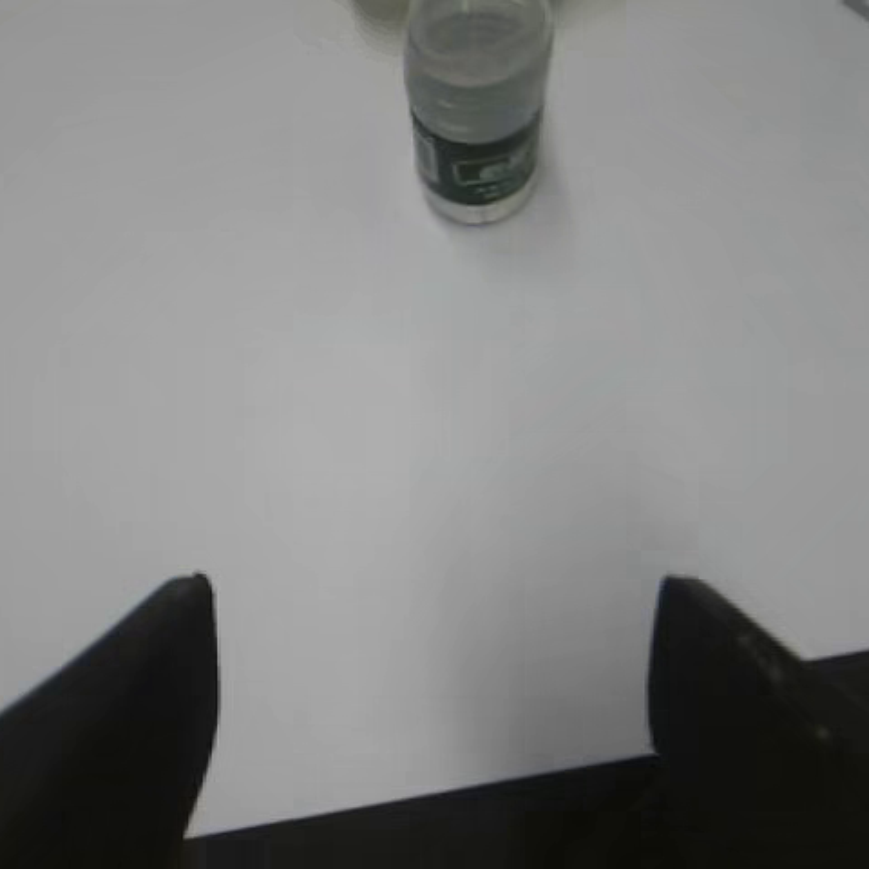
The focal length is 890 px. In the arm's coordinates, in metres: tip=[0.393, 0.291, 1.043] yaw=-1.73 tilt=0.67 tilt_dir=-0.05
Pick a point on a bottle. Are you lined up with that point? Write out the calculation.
Bottle: pixel (475, 53)
Going straight down, the gripper lands at: (468, 664)
Offset right in the picture ≈ 0.007 m
Offset up in the picture ≈ 0.215 m
Picture right, in the arm's axes = (cos(yaw), sin(yaw)) = (cos(-1.73), sin(-1.73)) = (-0.159, -0.987)
Picture up, in the arm's axes = (-sin(yaw), cos(yaw)) = (0.987, -0.159)
Move = offset right × picture right + offset up × picture up = 0.007 × (-0.159, -0.987) + 0.215 × (0.987, -0.159) = (0.211, -0.041) m
New position = tip + move = (0.393, 0.291) + (0.211, -0.041) = (0.604, 0.250) m
Length of the move = √(0.211² + (-0.041)²) = 0.215 m
Lined up (within 0.02 m)? 0.215 ≥ 0.02, so no
